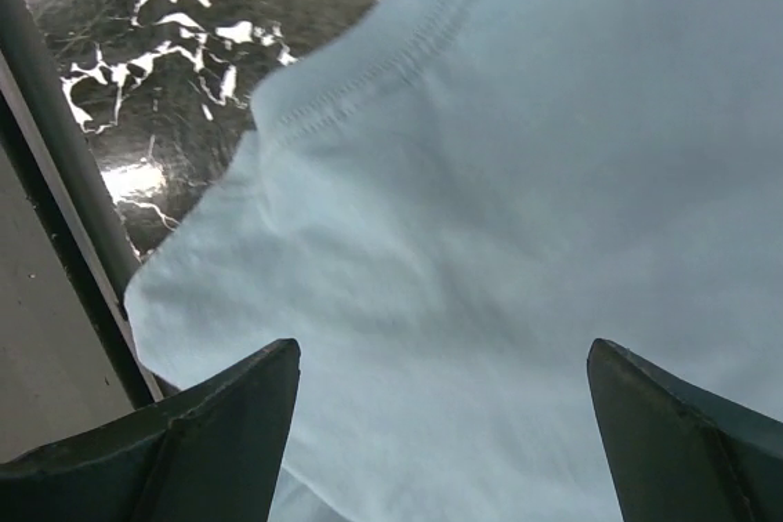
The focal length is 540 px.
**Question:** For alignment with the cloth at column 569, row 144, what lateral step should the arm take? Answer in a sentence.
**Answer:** In the left-right direction, the cloth at column 569, row 144 is displaced from the claw by 4.1 centimetres right.

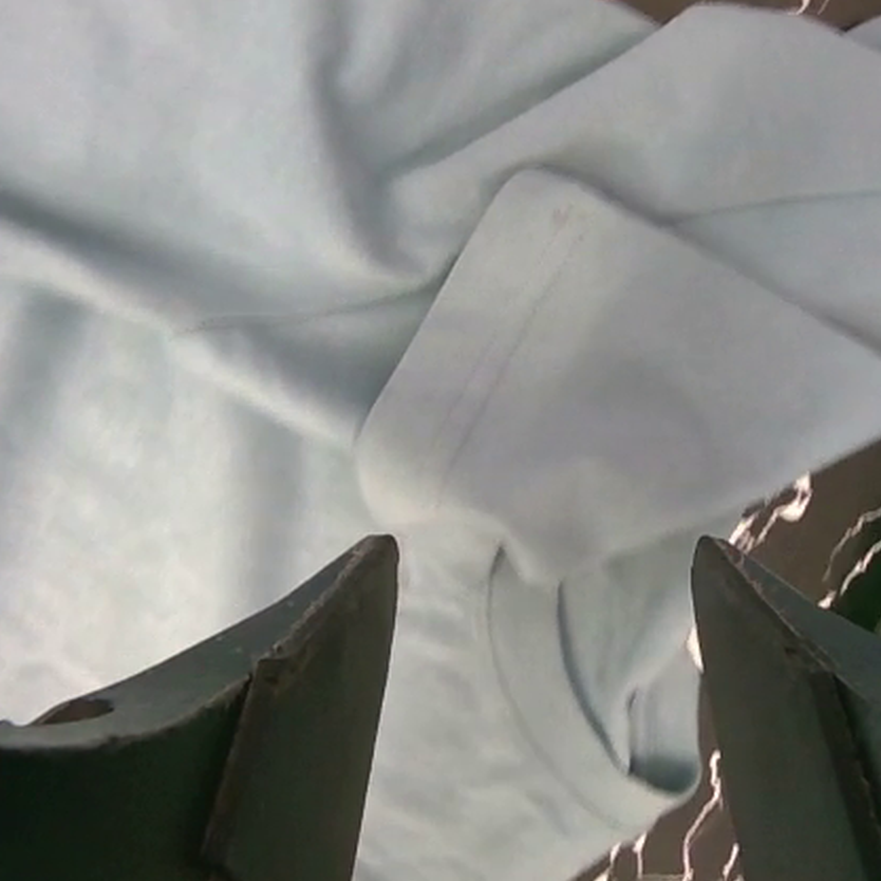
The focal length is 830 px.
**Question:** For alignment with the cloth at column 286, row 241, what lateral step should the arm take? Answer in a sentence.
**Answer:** In the left-right direction, the cloth at column 286, row 241 is displaced from the claw by 6.6 centimetres left.

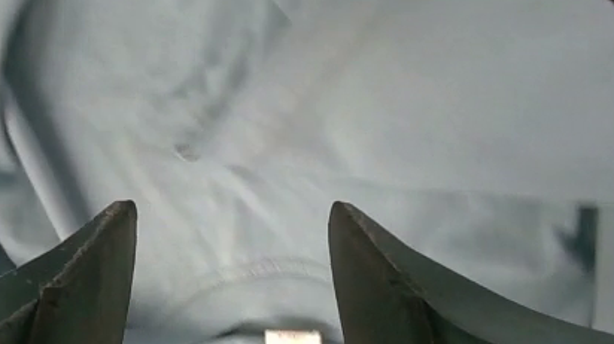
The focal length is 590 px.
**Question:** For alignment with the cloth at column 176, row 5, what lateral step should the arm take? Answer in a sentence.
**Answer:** In the left-right direction, the cloth at column 176, row 5 is displaced from the claw by 2.5 centimetres left.

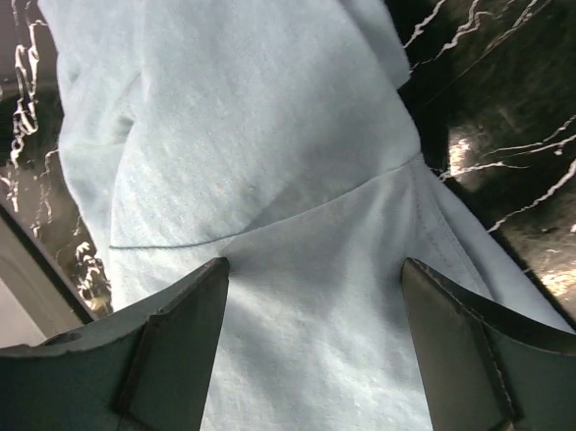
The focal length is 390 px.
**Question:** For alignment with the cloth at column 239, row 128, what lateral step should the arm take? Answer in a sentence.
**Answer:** In the left-right direction, the cloth at column 239, row 128 is displaced from the claw by 2.5 centimetres left.

